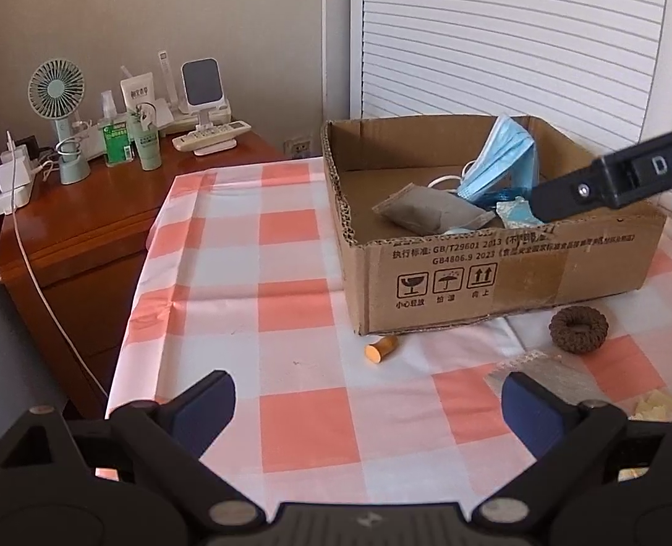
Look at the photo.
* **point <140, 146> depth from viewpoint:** 671 mm.
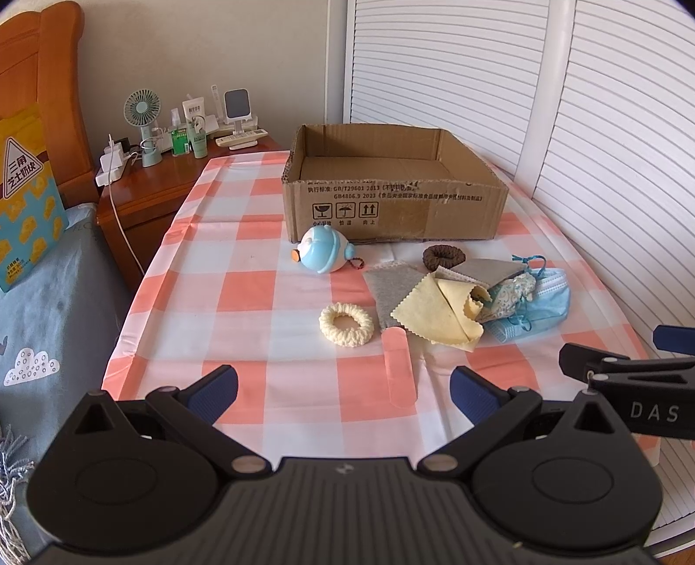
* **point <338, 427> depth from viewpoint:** 215 mm.
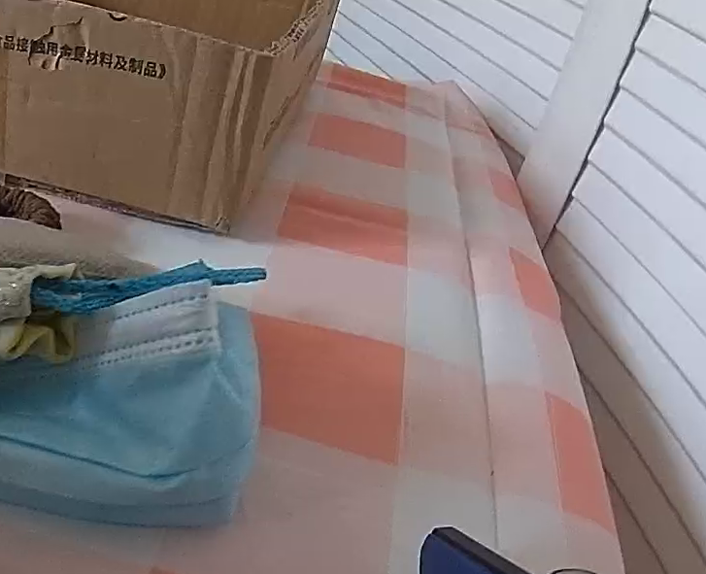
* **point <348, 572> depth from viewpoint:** 169 mm.
